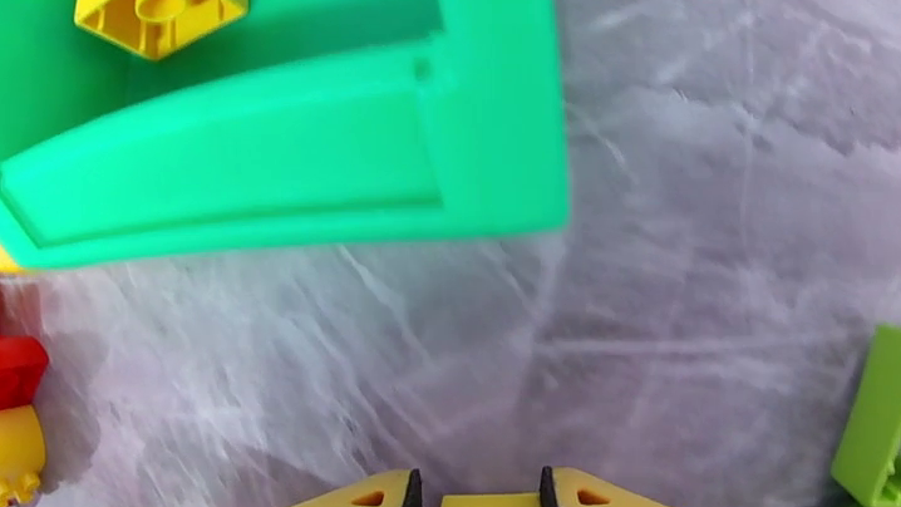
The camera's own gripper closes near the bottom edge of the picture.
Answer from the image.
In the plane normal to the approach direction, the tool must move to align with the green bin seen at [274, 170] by 2.9 cm to the left and 6.1 cm up.
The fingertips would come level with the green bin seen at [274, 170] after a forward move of 0.5 cm.
